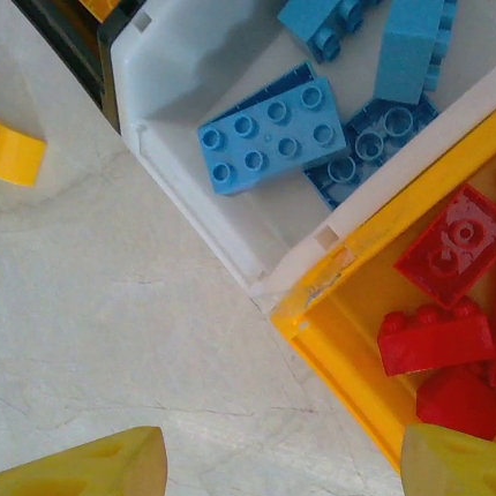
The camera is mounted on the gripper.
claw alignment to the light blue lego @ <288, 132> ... right: 0.004 metres / up: 0.042 metres
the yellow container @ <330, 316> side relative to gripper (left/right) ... right
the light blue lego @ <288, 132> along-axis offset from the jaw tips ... 0.139 metres
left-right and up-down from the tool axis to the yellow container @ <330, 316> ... right: 0.025 metres / down: 0.042 metres
